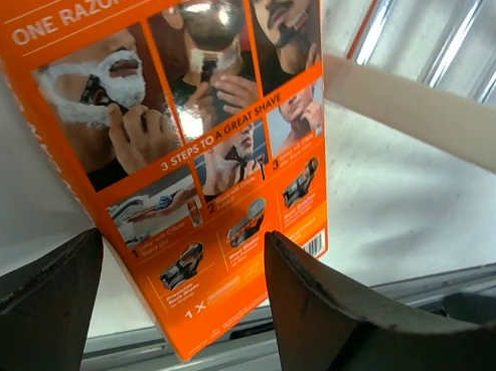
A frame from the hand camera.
Q: How long is a straight line from the fingertips to the shelf bar seen at (463, 19)? Reply in plain English.
A: Looks like 204 mm.
Q: For the orange box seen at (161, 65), what's the left/right correction for the gripper? Reply in plain English.
A: Best guess: 5 mm left.
Q: How far must I push the gripper forward so the fingertips line up with the orange box? Reply in plain English.
A: Around 15 mm forward.
